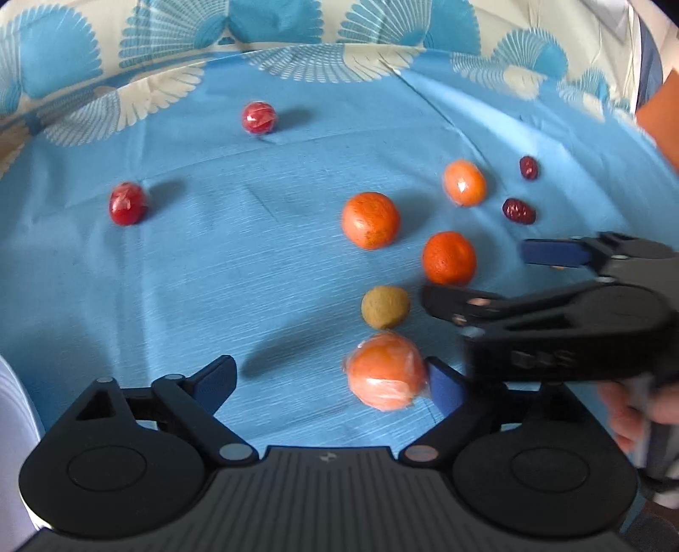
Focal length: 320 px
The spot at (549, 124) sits 0.346 meters from the camera.
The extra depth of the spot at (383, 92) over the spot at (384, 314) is 0.144 meters.
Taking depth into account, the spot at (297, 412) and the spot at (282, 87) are 0.329 meters apart.
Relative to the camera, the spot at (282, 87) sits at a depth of 0.306 meters.
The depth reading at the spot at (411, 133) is 0.278 meters.
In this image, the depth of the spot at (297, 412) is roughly 0.152 meters.
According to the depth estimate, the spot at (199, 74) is 0.304 meters from the camera.
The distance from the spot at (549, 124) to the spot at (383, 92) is 0.270 meters.
